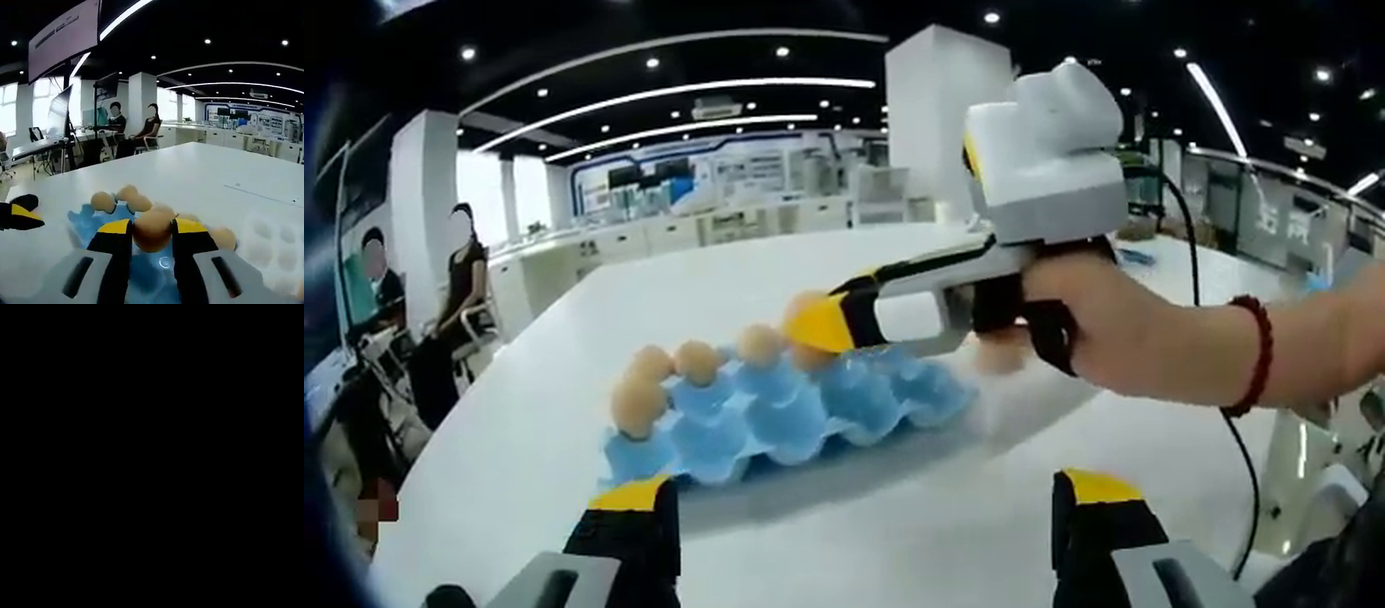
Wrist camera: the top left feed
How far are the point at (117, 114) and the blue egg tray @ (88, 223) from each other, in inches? 107.0 in
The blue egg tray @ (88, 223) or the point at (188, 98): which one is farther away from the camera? the point at (188, 98)
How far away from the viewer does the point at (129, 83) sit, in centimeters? 435.1 cm
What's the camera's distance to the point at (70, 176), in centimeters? 40.7 cm
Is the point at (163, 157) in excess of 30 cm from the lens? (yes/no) yes
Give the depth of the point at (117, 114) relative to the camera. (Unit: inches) 105.1 in
